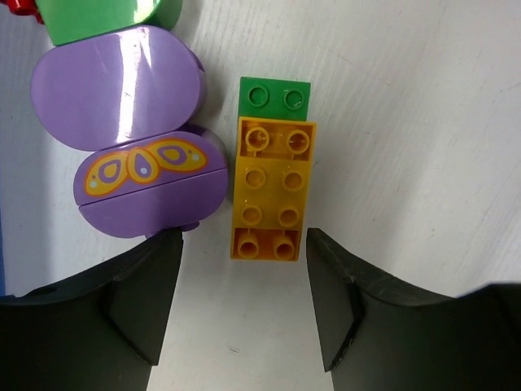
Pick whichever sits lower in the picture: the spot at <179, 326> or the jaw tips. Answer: the spot at <179, 326>
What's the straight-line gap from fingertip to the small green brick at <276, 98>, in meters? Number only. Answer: 0.064
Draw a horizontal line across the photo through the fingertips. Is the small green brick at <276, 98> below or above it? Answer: above
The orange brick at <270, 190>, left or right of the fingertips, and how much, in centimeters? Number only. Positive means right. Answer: 1.2
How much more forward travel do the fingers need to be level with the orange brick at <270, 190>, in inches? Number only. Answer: 0.3
